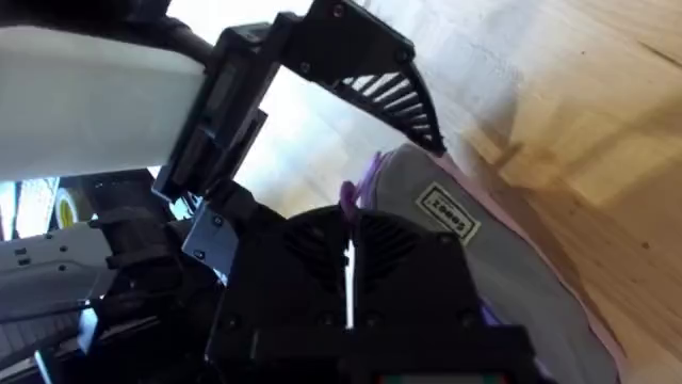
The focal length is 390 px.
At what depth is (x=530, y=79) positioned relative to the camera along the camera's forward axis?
276 millimetres

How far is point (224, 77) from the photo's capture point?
0.18 m

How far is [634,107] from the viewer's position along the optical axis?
0.793 feet

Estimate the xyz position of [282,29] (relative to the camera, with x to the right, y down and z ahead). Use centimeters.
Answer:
(-2.7, -6.9, 17.1)

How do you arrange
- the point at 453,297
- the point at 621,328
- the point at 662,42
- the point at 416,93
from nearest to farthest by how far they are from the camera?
the point at 453,297 → the point at 416,93 → the point at 662,42 → the point at 621,328

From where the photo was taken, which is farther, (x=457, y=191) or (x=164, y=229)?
(x=164, y=229)

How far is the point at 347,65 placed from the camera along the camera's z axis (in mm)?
183

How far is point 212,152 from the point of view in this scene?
200 millimetres

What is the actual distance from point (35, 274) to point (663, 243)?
0.48 m

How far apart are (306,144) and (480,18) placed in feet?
0.66

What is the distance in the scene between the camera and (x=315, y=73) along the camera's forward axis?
18.2 centimetres

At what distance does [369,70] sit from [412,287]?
10.7 centimetres

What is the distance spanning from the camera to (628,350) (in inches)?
10.03

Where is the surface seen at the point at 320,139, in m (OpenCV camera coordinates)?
(-0.026, -0.048, 0.398)

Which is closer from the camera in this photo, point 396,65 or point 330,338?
point 330,338

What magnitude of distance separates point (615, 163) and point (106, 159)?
288 millimetres

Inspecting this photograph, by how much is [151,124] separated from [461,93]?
226 mm

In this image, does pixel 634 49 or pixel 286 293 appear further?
pixel 634 49

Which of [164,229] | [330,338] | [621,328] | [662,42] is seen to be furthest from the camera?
[164,229]

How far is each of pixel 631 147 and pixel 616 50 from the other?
6.2 centimetres

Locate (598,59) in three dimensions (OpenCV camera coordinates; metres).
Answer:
(0.163, -0.082, 0.251)

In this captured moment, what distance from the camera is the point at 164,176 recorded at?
202 mm

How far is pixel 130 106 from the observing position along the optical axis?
158 mm
